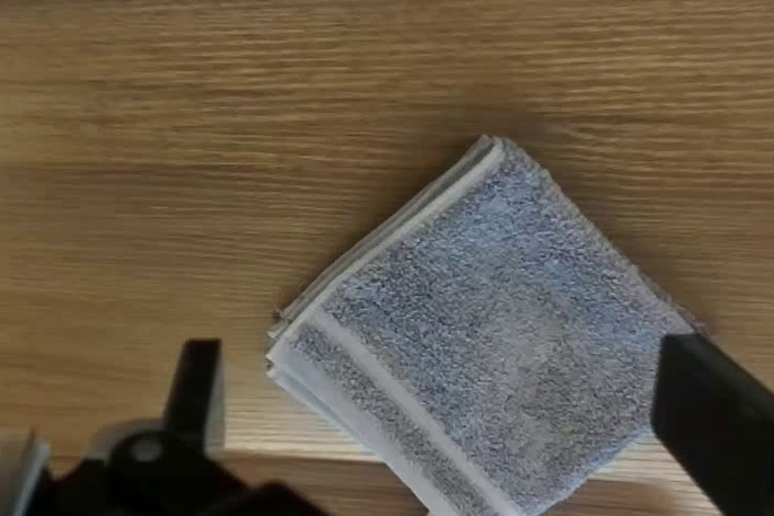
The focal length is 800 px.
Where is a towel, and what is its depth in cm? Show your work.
Location: (465, 342)
Edge pixels: (376, 454), (603, 238)
Size in pixels = √((603 - 376)² + (454 - 238)²) = 313 px
True size ≈ 17.0 cm
Distance from the camera = focal length × true size / size in pixels = 800 × 17.0 / 313 = 43.5 cm
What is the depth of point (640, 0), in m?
0.36
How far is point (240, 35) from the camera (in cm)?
38.6
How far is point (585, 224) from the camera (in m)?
0.38
